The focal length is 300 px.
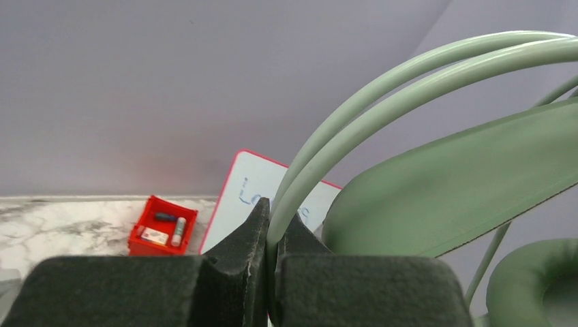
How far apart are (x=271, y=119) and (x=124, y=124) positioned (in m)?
0.36

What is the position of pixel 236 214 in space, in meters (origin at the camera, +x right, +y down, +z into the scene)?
(-0.141, 0.121, 0.756)

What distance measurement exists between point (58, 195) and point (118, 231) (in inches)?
6.45

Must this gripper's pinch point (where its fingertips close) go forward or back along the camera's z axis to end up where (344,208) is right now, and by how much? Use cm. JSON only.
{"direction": "back", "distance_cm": 3.5}

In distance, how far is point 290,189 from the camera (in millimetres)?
94

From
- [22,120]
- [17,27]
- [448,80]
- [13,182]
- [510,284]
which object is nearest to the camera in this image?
[448,80]

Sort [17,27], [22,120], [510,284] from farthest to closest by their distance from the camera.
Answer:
[22,120]
[17,27]
[510,284]

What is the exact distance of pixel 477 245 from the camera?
0.73m

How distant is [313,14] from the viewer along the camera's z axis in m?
0.63

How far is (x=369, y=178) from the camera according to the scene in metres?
0.11

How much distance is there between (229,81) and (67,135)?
0.35m

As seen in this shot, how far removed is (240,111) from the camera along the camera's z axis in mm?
745

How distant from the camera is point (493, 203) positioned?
8.6 cm

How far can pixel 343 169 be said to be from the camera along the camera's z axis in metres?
1.07

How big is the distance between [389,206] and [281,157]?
0.86m

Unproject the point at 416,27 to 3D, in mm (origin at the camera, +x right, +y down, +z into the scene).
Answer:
(338, -379, 794)

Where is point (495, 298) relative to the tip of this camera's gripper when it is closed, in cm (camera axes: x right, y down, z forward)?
(12.4, 5.6, 1.7)

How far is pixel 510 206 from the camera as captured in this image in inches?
3.28

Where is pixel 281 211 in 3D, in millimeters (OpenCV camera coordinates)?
(-3, 15, 97)

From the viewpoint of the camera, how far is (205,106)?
0.69 metres

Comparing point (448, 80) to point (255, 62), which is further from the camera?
point (255, 62)

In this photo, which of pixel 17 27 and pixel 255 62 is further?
pixel 255 62

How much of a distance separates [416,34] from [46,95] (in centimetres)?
87.4

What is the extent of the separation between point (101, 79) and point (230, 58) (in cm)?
24.7

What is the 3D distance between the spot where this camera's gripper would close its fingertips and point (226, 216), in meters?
0.63

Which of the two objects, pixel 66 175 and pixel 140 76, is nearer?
pixel 140 76

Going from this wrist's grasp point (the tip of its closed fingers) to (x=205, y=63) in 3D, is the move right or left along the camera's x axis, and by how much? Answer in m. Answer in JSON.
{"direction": "left", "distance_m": 0.171}
